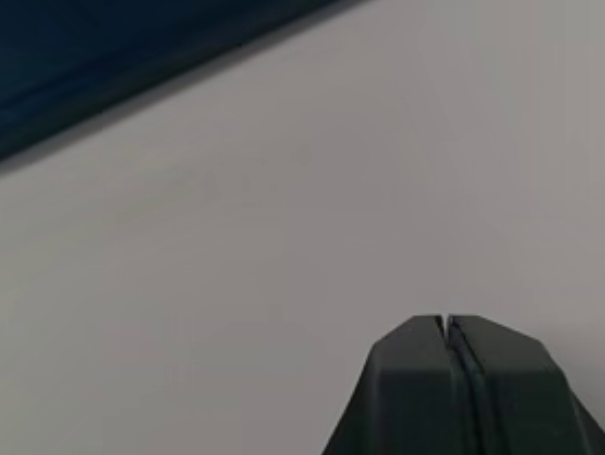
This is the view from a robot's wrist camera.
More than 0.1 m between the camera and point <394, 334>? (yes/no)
No.
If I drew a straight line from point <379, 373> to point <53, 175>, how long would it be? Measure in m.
Approximately 0.078 m.
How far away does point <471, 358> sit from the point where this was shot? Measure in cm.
Approximately 7.8 cm.
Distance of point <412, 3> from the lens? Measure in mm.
Approximately 147 mm.
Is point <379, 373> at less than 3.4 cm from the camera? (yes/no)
No.
